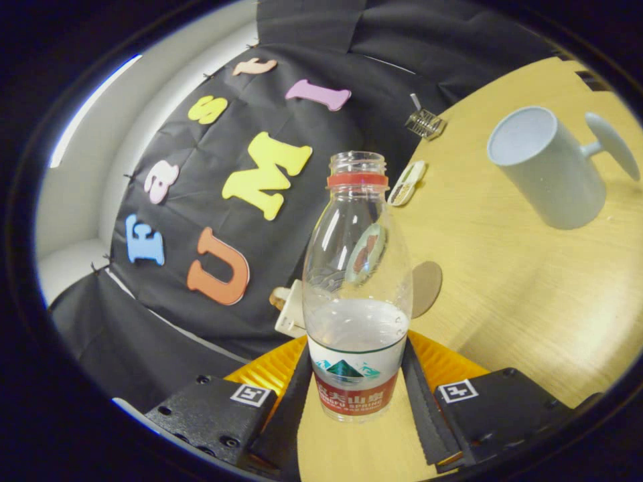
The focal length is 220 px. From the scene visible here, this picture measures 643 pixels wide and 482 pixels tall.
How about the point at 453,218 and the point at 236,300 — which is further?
the point at 236,300

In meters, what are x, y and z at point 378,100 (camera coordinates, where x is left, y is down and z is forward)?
(-0.216, -0.718, 0.758)

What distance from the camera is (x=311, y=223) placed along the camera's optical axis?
812 mm

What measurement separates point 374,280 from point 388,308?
0.056ft

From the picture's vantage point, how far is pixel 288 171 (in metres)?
0.812

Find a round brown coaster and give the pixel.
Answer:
[426,288]

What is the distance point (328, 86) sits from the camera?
76.3 centimetres

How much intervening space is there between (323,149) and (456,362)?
863 millimetres

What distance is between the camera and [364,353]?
0.088 meters

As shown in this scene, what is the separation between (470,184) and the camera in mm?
296

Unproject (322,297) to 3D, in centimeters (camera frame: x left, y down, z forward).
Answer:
(0.0, 2.9, 9.6)

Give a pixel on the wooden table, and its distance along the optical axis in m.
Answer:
(522, 281), 0.130 m

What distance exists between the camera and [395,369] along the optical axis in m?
0.097

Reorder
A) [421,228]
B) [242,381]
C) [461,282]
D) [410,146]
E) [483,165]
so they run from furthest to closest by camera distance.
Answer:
[410,146] → [421,228] → [483,165] → [461,282] → [242,381]

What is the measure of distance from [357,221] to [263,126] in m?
0.947

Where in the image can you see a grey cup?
[545,167]

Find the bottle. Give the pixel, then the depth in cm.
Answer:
[358,288], 9.1 cm

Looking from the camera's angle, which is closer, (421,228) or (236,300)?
(421,228)

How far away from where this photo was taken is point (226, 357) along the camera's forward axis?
31.07 inches

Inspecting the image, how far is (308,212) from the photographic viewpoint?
2.667 ft

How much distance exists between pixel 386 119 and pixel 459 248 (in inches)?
31.18
